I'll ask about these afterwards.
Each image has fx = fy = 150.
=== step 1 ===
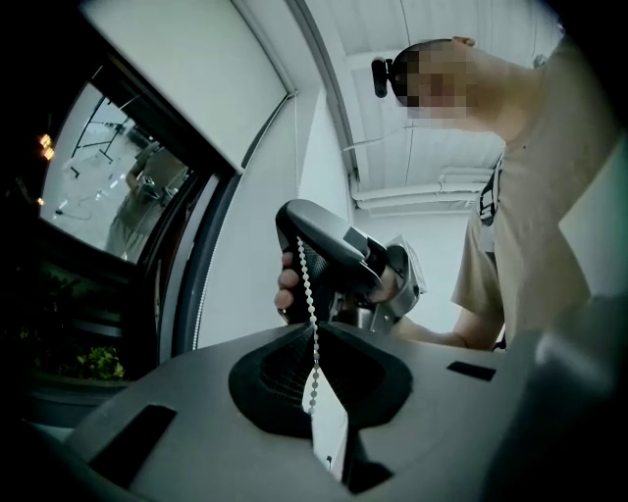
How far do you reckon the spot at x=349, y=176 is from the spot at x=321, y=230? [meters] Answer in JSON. {"value_m": 1.87}
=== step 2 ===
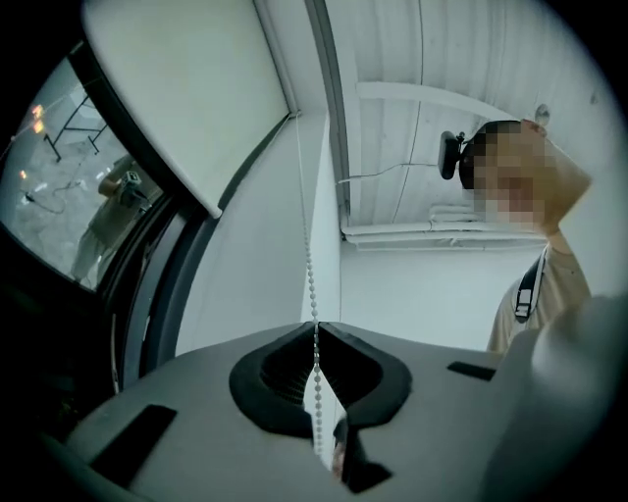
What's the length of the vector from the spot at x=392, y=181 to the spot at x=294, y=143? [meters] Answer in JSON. {"value_m": 1.33}
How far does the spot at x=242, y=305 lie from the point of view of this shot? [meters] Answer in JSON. {"value_m": 0.20}
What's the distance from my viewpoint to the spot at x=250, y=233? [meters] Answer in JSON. {"value_m": 0.28}
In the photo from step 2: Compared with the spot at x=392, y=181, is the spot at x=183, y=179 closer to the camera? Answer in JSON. {"value": true}
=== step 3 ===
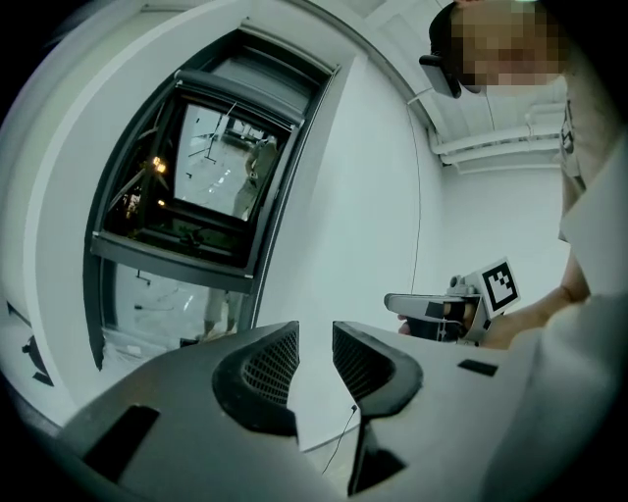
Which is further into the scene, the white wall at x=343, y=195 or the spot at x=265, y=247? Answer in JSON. {"value": "spot at x=265, y=247"}
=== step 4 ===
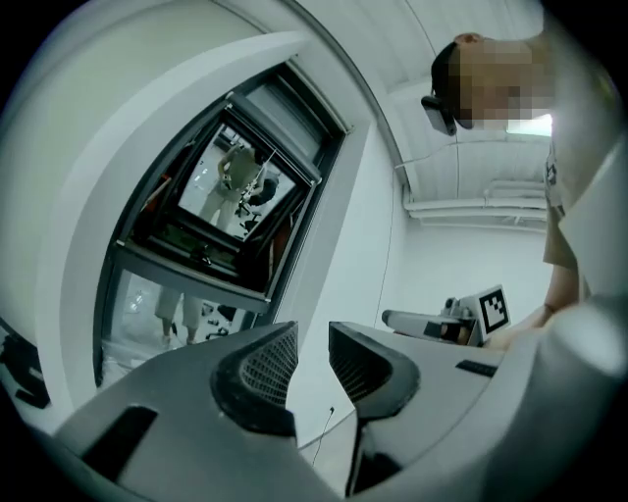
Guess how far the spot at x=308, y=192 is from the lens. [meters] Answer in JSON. {"value_m": 0.90}
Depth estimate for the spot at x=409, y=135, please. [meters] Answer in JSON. {"value_m": 1.16}
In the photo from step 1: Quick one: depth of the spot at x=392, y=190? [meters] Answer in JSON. {"value_m": 1.43}
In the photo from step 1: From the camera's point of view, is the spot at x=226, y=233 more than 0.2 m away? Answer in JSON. {"value": true}
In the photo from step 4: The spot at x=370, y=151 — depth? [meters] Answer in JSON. {"value_m": 0.94}
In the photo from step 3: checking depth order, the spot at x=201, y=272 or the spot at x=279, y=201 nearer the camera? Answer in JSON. {"value": "spot at x=201, y=272"}
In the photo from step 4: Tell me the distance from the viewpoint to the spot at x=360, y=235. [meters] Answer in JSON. {"value_m": 0.85}
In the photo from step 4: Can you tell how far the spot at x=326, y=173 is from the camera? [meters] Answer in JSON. {"value_m": 0.97}
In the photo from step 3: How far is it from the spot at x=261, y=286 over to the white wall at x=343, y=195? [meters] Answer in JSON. {"value_m": 0.46}
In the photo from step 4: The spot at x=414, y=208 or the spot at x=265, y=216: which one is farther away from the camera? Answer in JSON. {"value": "spot at x=414, y=208"}
